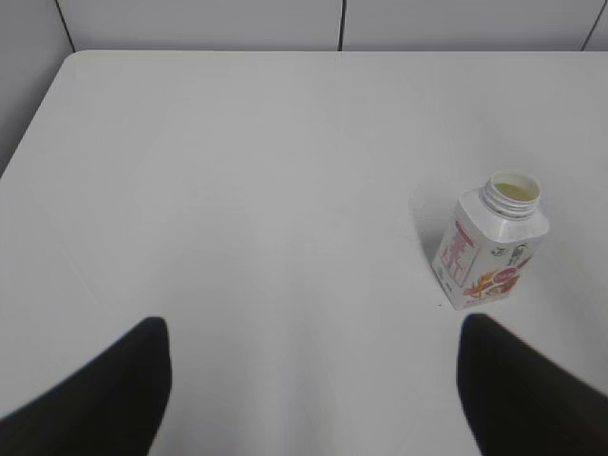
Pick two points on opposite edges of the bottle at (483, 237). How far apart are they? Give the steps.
Actual span ≈ 6.5 cm
Edges: (452, 219), (527, 262)
Span in the image = √((527 − 452)² + (262 − 219)²) = 86 px
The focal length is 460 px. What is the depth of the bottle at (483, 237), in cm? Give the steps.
Distance = focal length × actual span / span in the image = 460 × 6.5 / 86 = 34.8 cm
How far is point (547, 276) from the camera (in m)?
0.434
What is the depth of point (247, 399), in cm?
34.8
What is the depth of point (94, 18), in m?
0.680
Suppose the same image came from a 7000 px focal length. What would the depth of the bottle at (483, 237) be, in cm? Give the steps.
Distance = focal length × actual span / span in the image = 7000 × 6.5 / 86 = 529.1 cm
